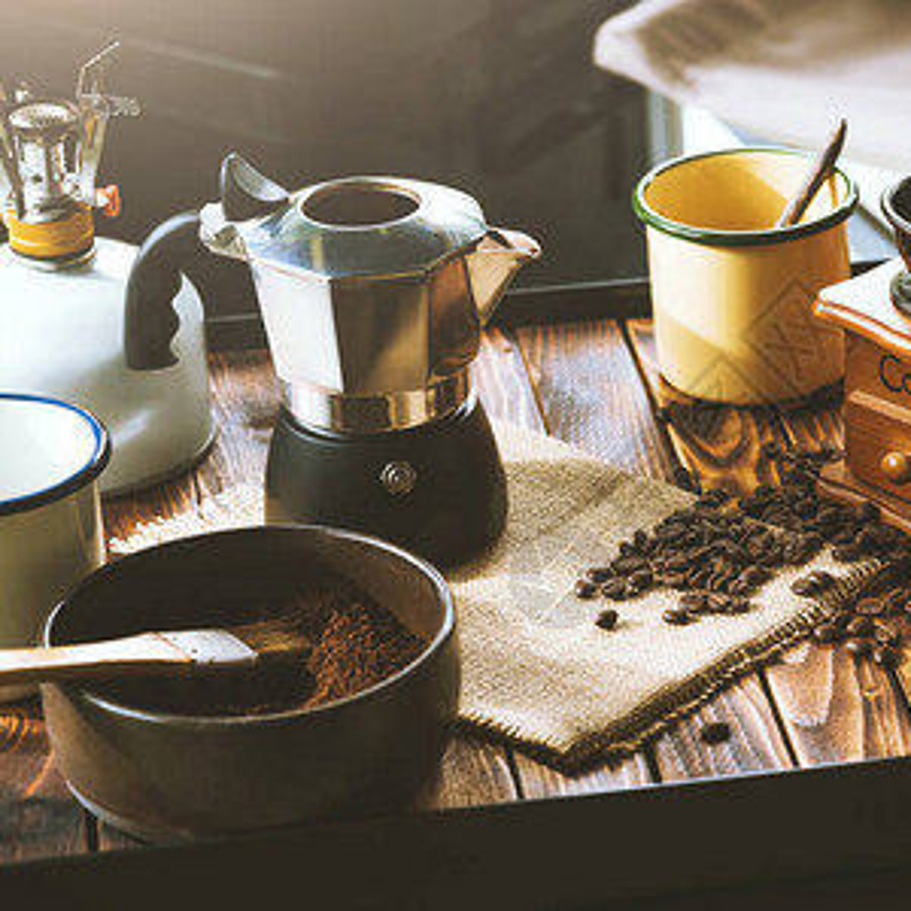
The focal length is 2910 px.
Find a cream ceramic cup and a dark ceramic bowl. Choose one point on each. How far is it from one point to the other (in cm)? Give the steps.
Cream ceramic cup: pixel (742, 274), depth: about 124.2 cm
Dark ceramic bowl: pixel (250, 748), depth: about 97.6 cm
Gap across the image: about 24.4 cm
Depth gap = 124.2 - 97.6 = 26.6 cm
Total distance = sqrt(gap across the image^2 + depth gap^2) = sqrt(24.4^2 + 26.6^2) = 36.1 cm
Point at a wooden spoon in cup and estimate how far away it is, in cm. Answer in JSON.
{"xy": [812, 180], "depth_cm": 124.9}
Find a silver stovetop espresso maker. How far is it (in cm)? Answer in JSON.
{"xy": [375, 350], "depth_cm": 109.6}
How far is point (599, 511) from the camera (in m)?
1.20
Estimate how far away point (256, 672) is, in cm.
104.2
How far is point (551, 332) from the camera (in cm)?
136.2
